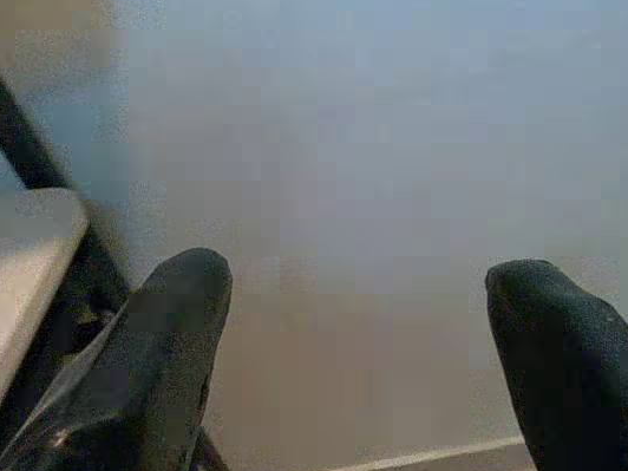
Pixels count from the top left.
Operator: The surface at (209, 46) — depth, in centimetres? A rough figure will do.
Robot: 33 centimetres.
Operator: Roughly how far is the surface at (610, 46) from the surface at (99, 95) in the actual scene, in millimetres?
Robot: 389 millimetres.
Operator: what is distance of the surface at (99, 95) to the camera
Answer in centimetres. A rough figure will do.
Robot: 35 centimetres.
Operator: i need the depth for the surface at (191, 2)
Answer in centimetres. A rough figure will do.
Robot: 32 centimetres.
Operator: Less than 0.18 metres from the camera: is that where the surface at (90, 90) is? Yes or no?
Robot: No.
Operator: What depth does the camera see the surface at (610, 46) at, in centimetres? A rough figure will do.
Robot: 36 centimetres.
